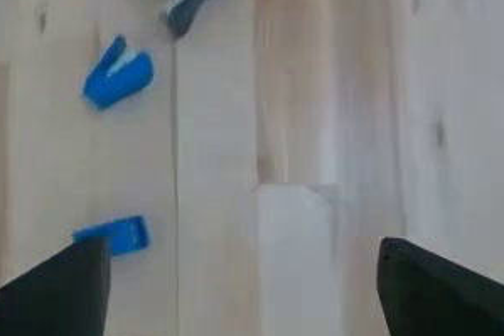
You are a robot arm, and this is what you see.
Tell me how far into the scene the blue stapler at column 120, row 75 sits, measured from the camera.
29.4 cm.
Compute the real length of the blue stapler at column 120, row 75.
3.7 cm.
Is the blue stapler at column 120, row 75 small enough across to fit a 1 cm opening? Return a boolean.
False
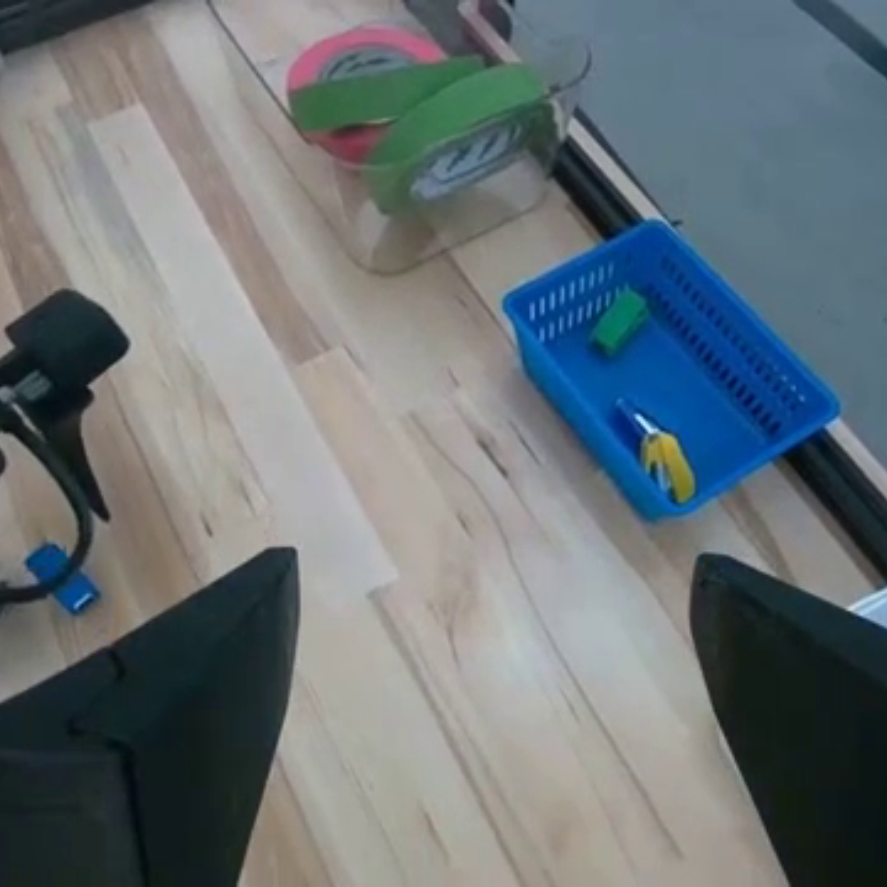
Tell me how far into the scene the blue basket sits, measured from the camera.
47.7 cm.
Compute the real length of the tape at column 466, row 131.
11.0 cm.
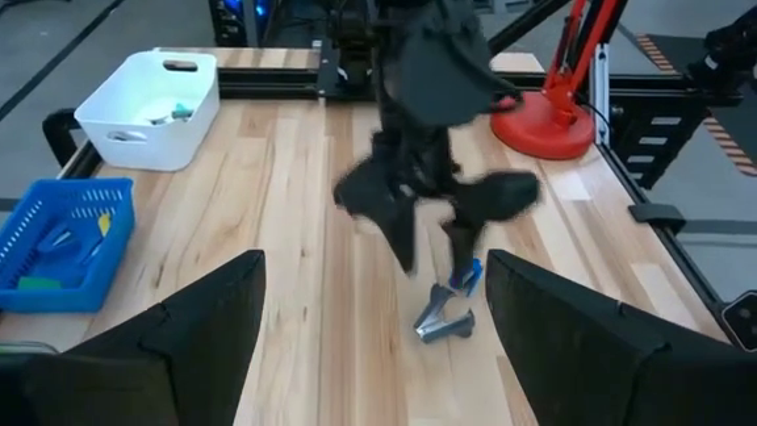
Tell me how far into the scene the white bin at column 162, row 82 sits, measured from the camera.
68.1 cm.
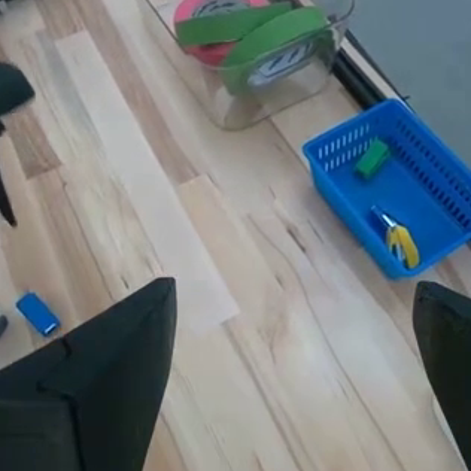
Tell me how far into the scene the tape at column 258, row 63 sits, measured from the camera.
45.6 cm.
